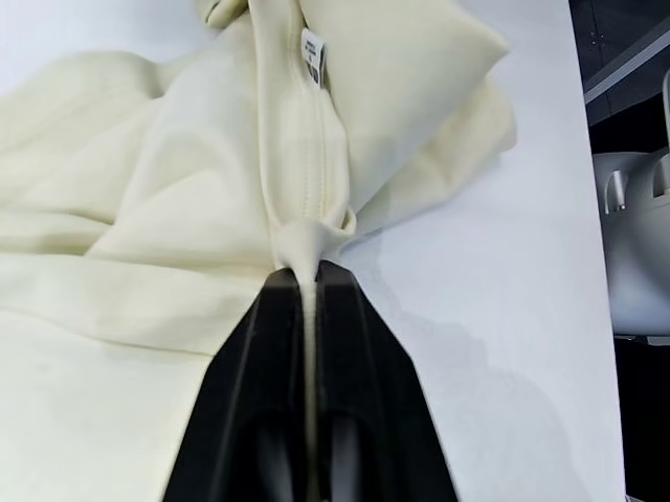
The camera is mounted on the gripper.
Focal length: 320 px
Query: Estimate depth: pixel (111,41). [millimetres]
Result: 151
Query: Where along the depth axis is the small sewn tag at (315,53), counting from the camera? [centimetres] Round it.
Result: 11
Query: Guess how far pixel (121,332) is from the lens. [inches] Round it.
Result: 4
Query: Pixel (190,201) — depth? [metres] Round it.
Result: 0.10
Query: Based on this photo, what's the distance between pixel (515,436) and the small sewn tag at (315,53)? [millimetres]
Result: 162
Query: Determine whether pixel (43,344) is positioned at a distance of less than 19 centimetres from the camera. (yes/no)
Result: Yes.
